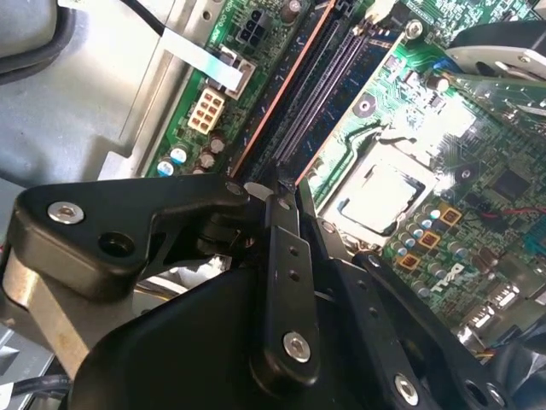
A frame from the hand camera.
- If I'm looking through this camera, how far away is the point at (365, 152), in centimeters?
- Maybe 17.9 centimeters.
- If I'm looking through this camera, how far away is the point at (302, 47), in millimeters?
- Depth: 134 millimeters.
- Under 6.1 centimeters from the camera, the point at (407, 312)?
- No
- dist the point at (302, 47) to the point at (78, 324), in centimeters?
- Estimated: 12.1 centimeters.
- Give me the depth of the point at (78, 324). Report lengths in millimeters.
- The depth is 62 millimeters.
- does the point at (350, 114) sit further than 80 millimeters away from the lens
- Yes
